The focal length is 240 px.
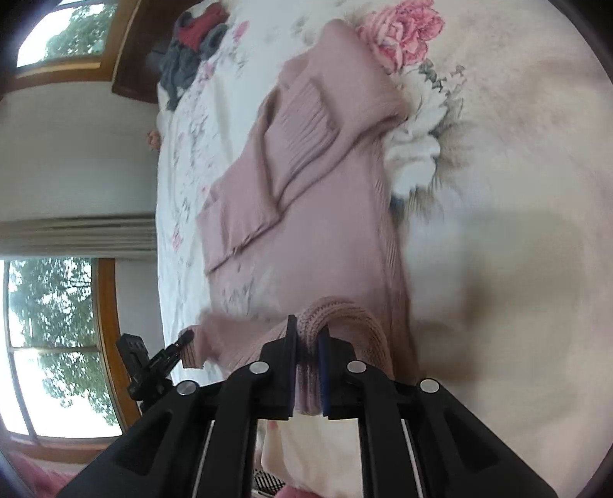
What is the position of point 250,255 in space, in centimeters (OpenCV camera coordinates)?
(-8.2, 1.0, 34.0)

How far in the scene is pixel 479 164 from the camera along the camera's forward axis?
106 millimetres

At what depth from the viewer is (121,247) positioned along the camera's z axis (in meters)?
1.22

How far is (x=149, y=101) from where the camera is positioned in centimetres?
128.0

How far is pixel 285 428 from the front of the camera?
26.6cm

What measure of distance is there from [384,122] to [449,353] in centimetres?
17.1

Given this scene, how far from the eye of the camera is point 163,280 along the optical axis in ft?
2.86

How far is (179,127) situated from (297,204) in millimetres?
917

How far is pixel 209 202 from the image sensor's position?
50.4 centimetres

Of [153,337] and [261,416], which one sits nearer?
[261,416]

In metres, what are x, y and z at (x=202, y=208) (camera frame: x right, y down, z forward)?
(-0.252, -0.100, 0.532)

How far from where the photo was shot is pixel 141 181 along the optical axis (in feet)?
4.72

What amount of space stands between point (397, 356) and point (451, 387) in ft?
0.16

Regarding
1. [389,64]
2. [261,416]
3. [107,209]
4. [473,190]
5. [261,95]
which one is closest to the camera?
[261,416]

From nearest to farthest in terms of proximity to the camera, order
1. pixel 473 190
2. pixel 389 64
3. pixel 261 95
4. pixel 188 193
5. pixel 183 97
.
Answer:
1. pixel 473 190
2. pixel 389 64
3. pixel 261 95
4. pixel 188 193
5. pixel 183 97

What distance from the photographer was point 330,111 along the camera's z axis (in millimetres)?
204

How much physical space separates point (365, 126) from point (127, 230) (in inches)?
65.94

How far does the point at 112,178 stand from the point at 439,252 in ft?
6.61

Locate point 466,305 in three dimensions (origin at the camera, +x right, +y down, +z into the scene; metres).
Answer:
(0.095, 0.032, 0.114)

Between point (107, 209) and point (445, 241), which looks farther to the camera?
point (107, 209)

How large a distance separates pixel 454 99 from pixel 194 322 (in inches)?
27.23

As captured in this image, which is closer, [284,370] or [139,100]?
[284,370]

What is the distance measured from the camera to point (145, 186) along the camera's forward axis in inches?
57.18
